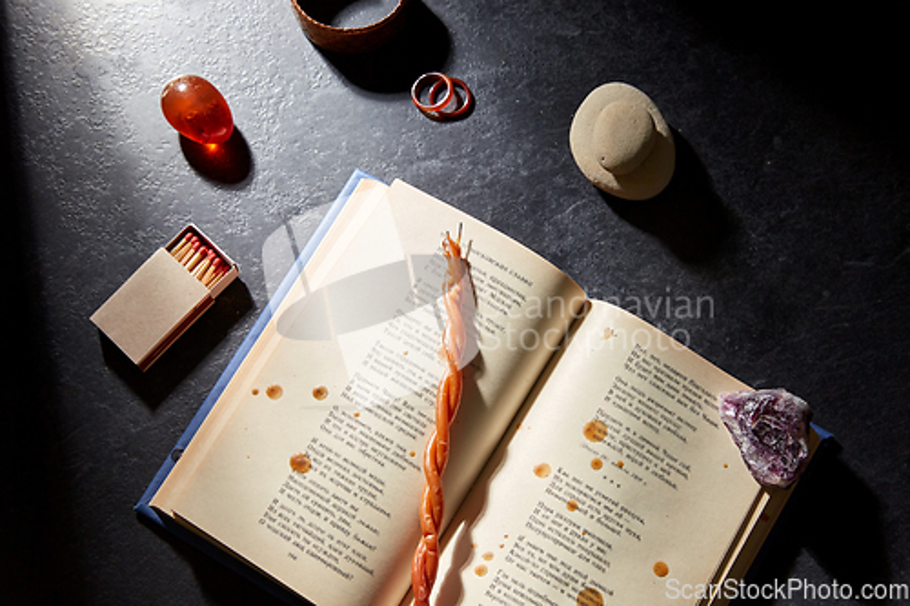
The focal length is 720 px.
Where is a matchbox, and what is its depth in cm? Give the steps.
Pixel: (164, 295)
Endpoints: (115, 343), (215, 246)
Size in the image = sqrt((215 - 115)^2 + (343 - 246)^2) = 139 px
Real size ≈ 6.9 cm
Distance from the camera = focal length * real size / size in the image = 720 * 6.9 / 139 = 35.7 cm
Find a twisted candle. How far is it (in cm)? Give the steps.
Pixel: (444, 424)
Endpoints: (423, 603), (459, 232)
Size in the image = sqrt((459 - 423)^2 + (603 - 232)^2) = 373 px
Real size ≈ 16.7 cm
Distance from the camera = focal length * real size / size in the image = 720 * 16.7 / 373 = 32.2 cm
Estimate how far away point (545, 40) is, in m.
0.39
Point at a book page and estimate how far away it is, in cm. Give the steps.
Pixel: (364, 401)
Endpoints: (244, 557), (492, 230)
Size in the image = sqrt((492 - 244)^2 + (557 - 230)^2) = 410 px
Real size ≈ 19.3 cm
Distance from the camera = focal length * real size / size in the image = 720 * 19.3 / 410 = 33.9 cm
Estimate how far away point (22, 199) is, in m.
0.38
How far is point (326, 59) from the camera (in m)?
0.39
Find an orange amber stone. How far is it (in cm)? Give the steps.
Pixel: (197, 110)
Endpoints: (166, 84), (230, 137)
Size in the image = sqrt((230 - 166)^2 + (137 - 84)^2) = 83 px
Real size ≈ 4.2 cm
Distance from the camera = focal length * real size / size in the image = 720 * 4.2 / 83 = 36.4 cm
